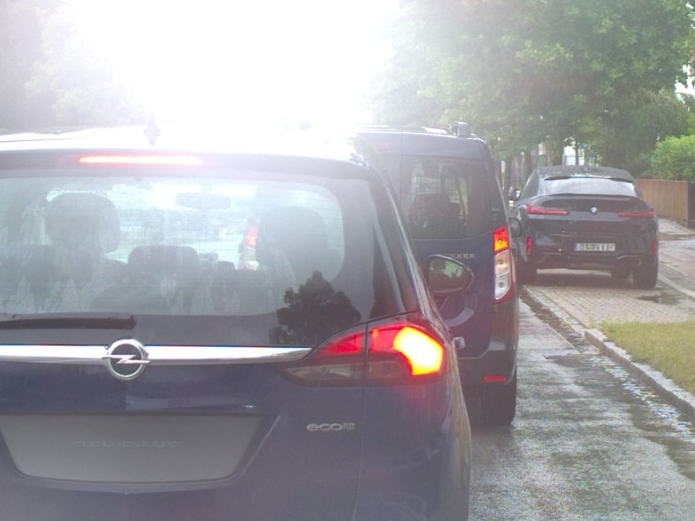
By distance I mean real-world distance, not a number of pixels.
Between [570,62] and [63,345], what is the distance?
110 feet

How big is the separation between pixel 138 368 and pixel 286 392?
1.41 feet

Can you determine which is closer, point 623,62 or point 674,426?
point 674,426

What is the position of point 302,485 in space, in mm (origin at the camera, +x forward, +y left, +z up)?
(5354, 113, -565)

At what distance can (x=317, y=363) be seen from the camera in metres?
5.36

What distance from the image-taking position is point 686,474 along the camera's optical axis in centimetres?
1081

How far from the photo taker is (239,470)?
5316mm

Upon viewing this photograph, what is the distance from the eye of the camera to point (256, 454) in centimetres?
532

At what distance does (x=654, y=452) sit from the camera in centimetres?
1160

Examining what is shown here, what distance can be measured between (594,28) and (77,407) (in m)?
35.5

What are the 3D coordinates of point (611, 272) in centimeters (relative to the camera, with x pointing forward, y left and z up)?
(2775, -348, -16)

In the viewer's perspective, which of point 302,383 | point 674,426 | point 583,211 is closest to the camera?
point 302,383

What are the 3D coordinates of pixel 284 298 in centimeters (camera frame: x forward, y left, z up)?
(557, 17, -10)

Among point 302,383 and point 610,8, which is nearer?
point 302,383

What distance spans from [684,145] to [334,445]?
2335 inches

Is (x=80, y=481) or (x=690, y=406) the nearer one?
(x=80, y=481)

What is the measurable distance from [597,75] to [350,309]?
3514 cm

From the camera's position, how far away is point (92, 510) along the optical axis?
5289mm

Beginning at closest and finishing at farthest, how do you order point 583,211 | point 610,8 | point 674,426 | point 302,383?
point 302,383, point 674,426, point 583,211, point 610,8

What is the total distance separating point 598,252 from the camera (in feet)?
91.0

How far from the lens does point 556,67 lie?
3858cm

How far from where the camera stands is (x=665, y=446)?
11996mm

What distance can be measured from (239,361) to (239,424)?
0.16 meters
